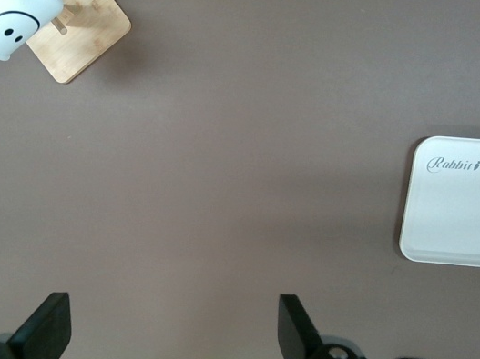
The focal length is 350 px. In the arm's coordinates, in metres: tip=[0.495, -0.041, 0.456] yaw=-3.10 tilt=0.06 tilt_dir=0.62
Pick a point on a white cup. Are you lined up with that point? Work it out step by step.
White cup: at (0, 8)
Going straight down, the gripper lands at: (203, 184)
Error right in the picture ≈ -0.171 m
Error up in the picture ≈ 0.201 m
Picture right, in the arm's axes = (cos(yaw), sin(yaw)) = (cos(-3.10), sin(-3.10)) = (-0.999, -0.042)
Picture up, in the arm's axes = (-sin(yaw), cos(yaw)) = (0.042, -0.999)
Move = error right * picture right + error up * picture up = -0.171 * (-0.999, -0.042) + 0.201 * (0.042, -0.999) = (0.179, -0.194) m
Goal = tip + move = (0.495, -0.041) + (0.179, -0.194) = (0.674, -0.235) m
Distance to move = sqrt(0.179^2 + (-0.194)^2) = 0.264 m
Lined up (within 0.02 m)? 0.264 >= 0.02, so no
